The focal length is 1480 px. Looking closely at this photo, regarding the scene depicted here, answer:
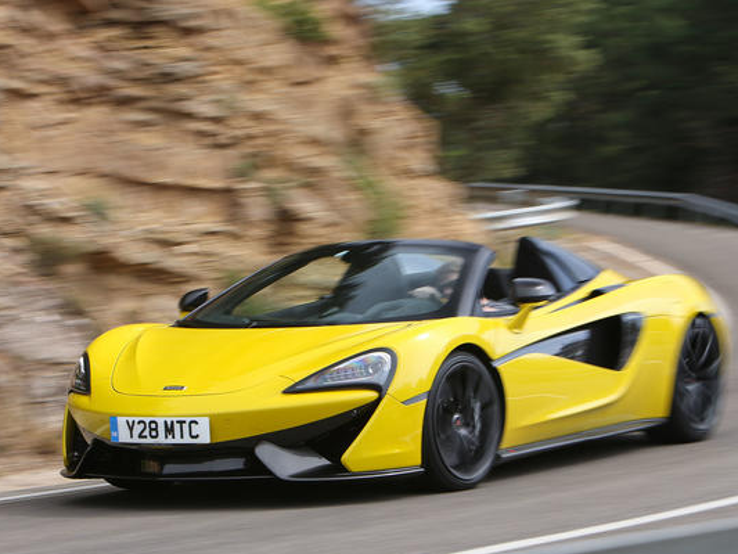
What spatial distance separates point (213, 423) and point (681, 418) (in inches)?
129

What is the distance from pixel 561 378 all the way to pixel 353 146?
8.46 m

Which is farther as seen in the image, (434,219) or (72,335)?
(434,219)

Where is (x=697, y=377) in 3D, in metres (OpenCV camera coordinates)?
(1.95, 0.60, 8.76)

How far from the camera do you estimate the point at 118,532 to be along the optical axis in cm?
622

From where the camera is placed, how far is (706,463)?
25.5 feet

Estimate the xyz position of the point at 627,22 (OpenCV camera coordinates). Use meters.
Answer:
(10.77, -10.56, 61.87)

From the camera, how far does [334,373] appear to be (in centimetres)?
658

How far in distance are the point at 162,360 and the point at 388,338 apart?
1128 millimetres

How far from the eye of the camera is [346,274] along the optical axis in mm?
7753

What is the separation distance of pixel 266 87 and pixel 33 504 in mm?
7850

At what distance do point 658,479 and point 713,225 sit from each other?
89.6ft

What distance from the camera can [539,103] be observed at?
102 ft

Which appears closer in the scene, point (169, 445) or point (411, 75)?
point (169, 445)

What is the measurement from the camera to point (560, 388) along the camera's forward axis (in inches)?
298

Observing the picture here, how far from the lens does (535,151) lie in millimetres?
65403

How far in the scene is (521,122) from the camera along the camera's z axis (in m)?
31.1

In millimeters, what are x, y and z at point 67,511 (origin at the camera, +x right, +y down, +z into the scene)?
(-1434, 1115, 6967)

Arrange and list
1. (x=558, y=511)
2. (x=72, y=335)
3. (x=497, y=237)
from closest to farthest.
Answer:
(x=558, y=511)
(x=72, y=335)
(x=497, y=237)

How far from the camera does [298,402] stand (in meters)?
6.46

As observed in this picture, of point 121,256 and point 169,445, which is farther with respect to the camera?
point 121,256

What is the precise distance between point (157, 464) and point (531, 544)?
1.92 meters

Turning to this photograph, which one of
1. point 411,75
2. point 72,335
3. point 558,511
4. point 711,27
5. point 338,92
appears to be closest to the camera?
point 558,511
